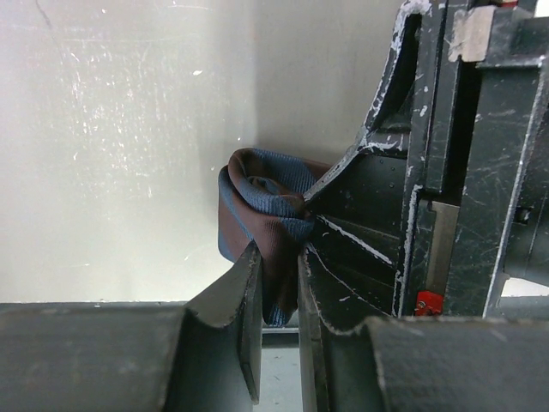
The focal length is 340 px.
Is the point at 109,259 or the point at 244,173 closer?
the point at 244,173

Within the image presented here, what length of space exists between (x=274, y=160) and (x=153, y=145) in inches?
2.86

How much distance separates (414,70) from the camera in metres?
0.092

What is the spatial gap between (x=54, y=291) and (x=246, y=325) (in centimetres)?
20.2

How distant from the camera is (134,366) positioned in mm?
31

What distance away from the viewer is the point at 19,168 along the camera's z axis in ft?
0.610

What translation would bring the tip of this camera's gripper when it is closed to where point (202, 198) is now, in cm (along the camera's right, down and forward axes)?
(-4.7, -2.4, 5.0)

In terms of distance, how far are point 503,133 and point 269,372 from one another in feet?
0.768

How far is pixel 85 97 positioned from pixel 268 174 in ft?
0.352

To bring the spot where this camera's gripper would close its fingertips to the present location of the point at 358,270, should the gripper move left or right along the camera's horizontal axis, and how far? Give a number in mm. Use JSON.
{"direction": "right", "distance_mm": 31}

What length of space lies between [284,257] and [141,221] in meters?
0.115

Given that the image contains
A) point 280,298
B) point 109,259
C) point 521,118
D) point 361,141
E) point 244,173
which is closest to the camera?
point 521,118

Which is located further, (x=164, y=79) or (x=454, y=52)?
(x=164, y=79)

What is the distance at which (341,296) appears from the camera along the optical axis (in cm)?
8.6

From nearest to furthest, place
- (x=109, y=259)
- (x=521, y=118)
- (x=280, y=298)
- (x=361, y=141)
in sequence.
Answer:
1. (x=521, y=118)
2. (x=361, y=141)
3. (x=280, y=298)
4. (x=109, y=259)

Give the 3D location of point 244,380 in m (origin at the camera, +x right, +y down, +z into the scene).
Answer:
(-0.007, 0.036, 0.070)

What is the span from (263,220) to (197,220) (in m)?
0.092

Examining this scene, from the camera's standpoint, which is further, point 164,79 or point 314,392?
point 164,79

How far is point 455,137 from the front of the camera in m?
0.084

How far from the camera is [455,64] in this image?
0.250 ft

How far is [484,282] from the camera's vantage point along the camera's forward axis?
0.082 metres

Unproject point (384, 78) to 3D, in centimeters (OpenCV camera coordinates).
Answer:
(2.9, -3.5, 9.1)

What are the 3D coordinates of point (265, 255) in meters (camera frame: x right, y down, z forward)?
(-0.005, 0.018, 0.124)

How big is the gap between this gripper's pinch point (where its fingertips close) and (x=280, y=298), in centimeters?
2.7

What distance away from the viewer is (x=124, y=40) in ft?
0.548

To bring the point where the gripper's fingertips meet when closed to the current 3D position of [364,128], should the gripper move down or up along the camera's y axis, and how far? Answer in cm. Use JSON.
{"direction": "up", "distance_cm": 4.3}

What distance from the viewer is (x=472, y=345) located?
3.1cm
